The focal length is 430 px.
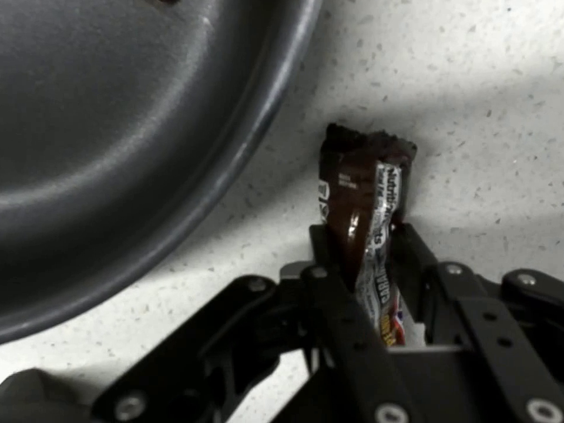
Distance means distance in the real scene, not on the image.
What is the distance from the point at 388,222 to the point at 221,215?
0.070 meters

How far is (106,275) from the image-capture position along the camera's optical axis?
12.6cm

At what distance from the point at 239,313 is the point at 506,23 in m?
0.137

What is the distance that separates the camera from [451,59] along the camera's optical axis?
0.157m

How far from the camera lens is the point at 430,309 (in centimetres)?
12.5

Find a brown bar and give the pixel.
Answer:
(361,203)

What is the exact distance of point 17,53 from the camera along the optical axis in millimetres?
149

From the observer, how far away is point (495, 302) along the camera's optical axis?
10.1 cm

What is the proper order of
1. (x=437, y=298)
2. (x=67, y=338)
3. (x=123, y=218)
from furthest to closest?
(x=67, y=338)
(x=123, y=218)
(x=437, y=298)

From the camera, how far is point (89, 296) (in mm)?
127

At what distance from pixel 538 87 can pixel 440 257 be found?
79 millimetres

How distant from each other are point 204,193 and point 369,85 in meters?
0.082

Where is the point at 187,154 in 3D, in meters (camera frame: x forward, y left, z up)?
(0.143, 0.031, 0.019)

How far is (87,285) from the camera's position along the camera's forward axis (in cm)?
12.8

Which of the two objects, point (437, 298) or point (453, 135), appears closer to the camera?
point (437, 298)

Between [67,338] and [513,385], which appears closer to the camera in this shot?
[513,385]

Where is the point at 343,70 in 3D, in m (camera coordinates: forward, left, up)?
(0.159, -0.023, 0.052)

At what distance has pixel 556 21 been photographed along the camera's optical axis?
152 mm
